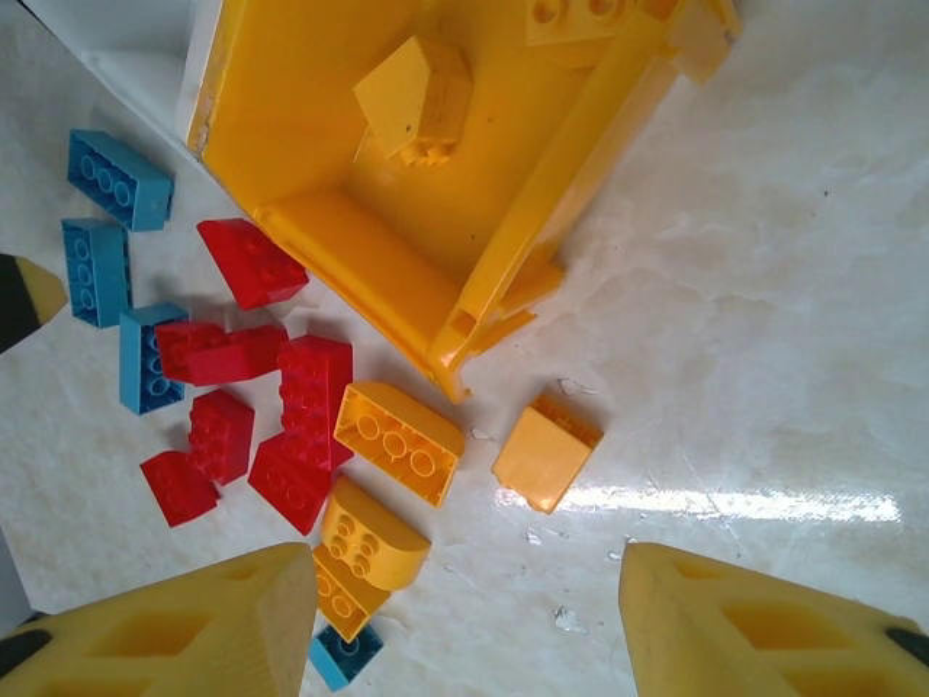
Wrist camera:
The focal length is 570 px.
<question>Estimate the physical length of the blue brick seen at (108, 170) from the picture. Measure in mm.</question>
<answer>About 69 mm</answer>
